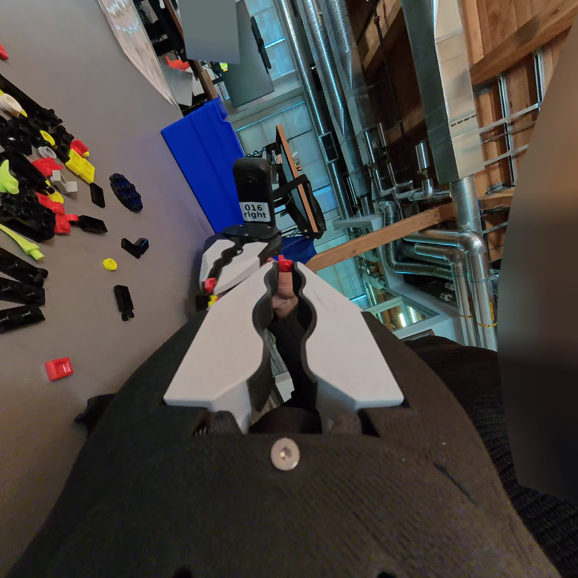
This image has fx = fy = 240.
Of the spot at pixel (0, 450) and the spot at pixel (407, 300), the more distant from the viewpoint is the spot at pixel (407, 300).
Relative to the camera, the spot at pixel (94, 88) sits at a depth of 226mm.
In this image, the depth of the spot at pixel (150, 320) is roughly 175mm.
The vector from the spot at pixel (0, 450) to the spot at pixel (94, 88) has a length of 294mm.
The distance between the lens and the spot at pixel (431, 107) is 2310mm.
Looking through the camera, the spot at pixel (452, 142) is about 2231mm away.
